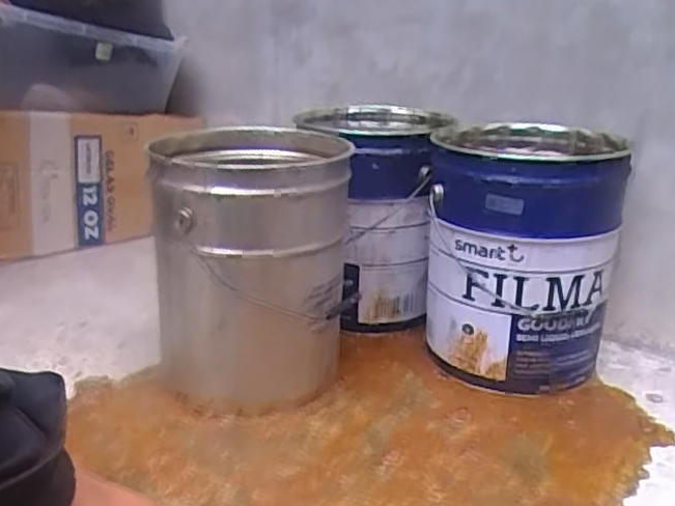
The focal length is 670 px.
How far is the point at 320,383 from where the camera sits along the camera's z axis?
3.347 feet

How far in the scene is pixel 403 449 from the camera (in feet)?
2.88

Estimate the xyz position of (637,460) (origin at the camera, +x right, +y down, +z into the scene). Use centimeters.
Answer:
(37.2, 25.8, 84.5)

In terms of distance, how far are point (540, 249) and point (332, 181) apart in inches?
11.39

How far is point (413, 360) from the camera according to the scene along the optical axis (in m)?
1.08

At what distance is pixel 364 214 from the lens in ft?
3.55

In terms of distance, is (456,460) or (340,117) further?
(340,117)

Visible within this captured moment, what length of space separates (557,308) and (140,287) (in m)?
0.74

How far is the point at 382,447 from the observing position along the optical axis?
0.88 metres

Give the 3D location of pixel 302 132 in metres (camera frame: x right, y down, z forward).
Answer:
(-0.056, -0.190, 1.055)

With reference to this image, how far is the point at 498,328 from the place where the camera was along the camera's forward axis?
3.124ft

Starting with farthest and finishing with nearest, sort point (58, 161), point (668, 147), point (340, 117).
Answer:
point (58, 161)
point (340, 117)
point (668, 147)

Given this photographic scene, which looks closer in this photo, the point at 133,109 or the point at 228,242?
the point at 228,242

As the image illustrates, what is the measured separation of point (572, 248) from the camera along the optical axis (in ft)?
2.92

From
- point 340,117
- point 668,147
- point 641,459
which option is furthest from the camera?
point 340,117

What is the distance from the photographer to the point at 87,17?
133.1cm

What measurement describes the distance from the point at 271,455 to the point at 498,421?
1.031ft

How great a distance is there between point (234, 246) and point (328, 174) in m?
0.15

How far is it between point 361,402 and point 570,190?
1.358 ft

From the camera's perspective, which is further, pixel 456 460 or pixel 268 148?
pixel 268 148

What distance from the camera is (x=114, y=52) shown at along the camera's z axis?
1410 mm

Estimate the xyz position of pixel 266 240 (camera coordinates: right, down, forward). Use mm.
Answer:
(-90, -17, 857)

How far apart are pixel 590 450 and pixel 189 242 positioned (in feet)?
1.90
